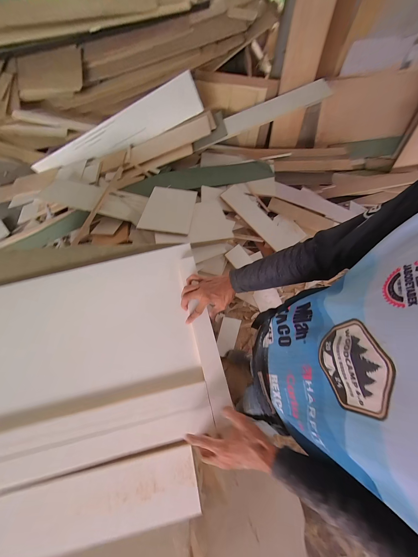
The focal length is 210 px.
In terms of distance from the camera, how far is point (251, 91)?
139.0cm

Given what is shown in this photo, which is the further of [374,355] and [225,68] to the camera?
[225,68]

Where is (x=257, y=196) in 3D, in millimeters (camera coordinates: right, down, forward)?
(326, -549, 1401)

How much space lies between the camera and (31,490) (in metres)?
0.45

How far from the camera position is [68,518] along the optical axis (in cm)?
43.0

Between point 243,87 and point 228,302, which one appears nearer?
point 228,302

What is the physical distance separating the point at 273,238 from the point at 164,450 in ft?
4.11

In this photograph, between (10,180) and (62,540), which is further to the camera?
(10,180)

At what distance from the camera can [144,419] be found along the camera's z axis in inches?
19.04

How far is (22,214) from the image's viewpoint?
1.71 m

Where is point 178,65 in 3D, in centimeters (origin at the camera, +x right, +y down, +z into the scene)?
(-22.3, -155.9, 153.4)

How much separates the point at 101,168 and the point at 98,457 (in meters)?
1.61

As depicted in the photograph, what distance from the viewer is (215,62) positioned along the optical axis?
4.666ft

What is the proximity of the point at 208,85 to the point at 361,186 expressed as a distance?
132.4cm

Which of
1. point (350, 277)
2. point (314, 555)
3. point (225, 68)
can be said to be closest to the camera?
point (350, 277)

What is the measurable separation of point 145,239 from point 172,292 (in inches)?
21.88

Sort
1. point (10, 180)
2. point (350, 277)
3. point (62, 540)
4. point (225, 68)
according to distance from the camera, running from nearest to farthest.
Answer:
1. point (350, 277)
2. point (62, 540)
3. point (225, 68)
4. point (10, 180)

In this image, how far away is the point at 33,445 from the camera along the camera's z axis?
0.47m

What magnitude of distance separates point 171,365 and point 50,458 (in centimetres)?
31.5

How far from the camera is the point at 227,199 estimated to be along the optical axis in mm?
1344

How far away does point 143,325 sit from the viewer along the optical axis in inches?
24.70

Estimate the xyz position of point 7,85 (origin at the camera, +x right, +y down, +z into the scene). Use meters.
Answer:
(-1.304, -1.253, 1.355)

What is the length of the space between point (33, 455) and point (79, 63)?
2.26 meters
